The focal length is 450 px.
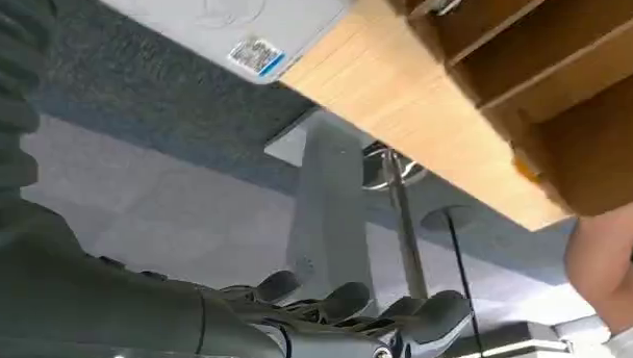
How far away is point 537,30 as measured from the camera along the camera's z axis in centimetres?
18.4

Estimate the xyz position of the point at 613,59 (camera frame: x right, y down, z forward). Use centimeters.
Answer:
(14.4, -5.8, 21.4)

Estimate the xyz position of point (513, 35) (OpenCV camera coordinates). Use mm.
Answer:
(85, -62, 194)

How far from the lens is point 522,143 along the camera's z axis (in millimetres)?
213

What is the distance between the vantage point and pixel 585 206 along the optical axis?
0.701 feet

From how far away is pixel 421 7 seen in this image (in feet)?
0.576

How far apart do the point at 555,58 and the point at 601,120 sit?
0.075 metres

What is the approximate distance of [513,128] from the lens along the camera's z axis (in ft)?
0.702

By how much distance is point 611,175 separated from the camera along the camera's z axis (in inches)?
8.26

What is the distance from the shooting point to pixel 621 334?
2.012ft

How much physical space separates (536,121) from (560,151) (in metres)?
0.022

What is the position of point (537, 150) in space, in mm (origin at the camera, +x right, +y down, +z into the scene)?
(113, -15, 226)

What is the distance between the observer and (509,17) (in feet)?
0.552

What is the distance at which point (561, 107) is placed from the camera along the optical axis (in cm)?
23.8
